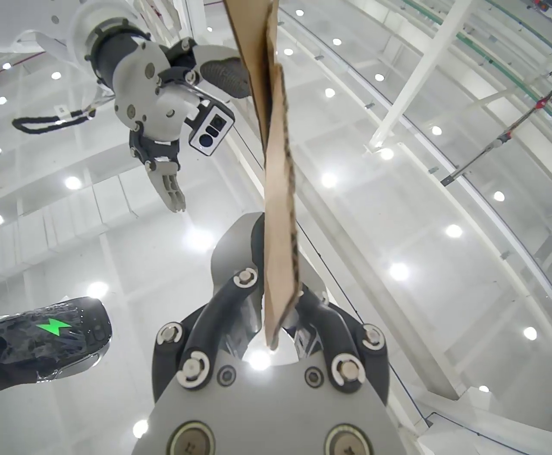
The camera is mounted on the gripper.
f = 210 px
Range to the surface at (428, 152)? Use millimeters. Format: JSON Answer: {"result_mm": 3645}
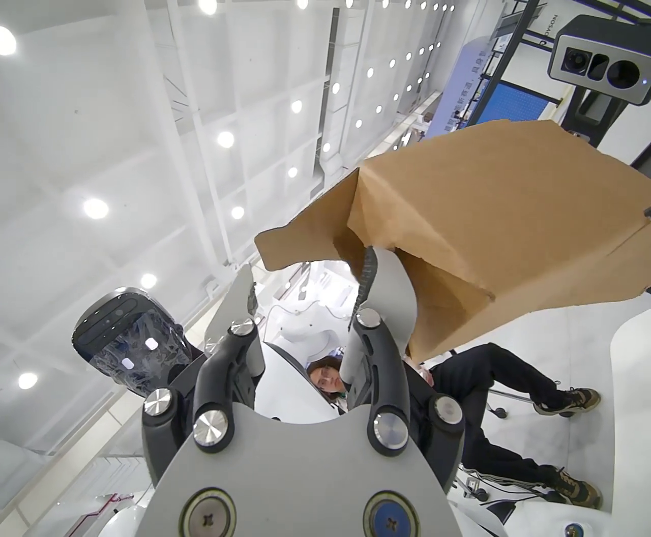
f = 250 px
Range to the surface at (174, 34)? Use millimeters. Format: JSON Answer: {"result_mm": 2457}
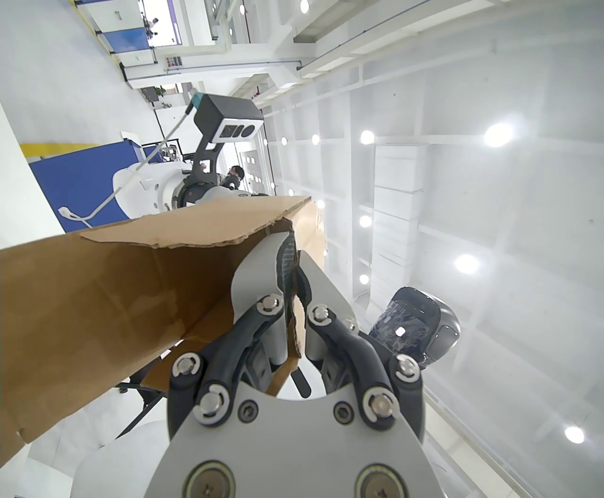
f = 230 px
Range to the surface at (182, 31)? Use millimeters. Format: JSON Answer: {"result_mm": 4941}
